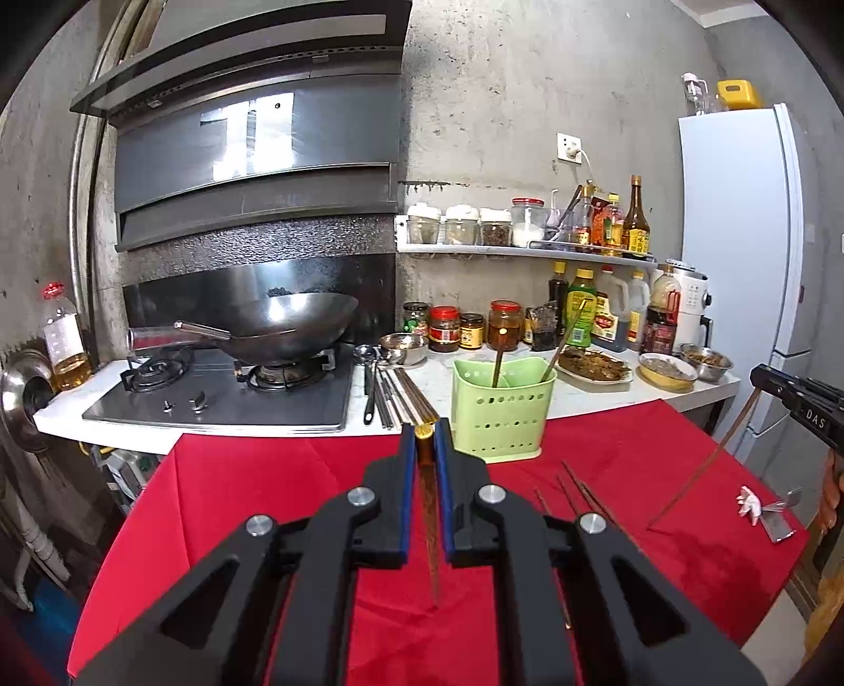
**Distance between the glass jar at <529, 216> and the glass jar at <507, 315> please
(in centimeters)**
27.5

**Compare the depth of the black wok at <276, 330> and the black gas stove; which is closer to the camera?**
black gas stove

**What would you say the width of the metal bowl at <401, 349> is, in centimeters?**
11.5

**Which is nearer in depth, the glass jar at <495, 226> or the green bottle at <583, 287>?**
glass jar

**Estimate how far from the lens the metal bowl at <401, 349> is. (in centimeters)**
77.4

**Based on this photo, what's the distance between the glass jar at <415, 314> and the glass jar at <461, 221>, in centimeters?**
27.0

